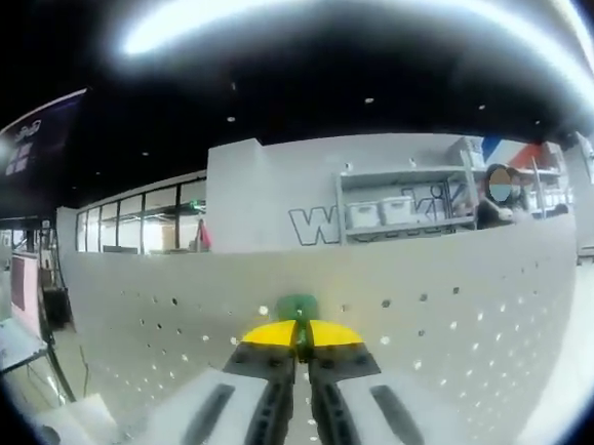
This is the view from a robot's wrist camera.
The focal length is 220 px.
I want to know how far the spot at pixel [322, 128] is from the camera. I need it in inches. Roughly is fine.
The camera is 105 in from the spot at pixel [322, 128].
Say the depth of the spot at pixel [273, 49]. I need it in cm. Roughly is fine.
146 cm.
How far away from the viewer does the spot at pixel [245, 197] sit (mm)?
Its depth is about 2686 mm.
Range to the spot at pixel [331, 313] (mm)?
The spot at pixel [331, 313] sits about 122 mm away.
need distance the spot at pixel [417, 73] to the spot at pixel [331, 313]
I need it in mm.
~2536 mm
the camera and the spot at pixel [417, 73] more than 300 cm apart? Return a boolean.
false
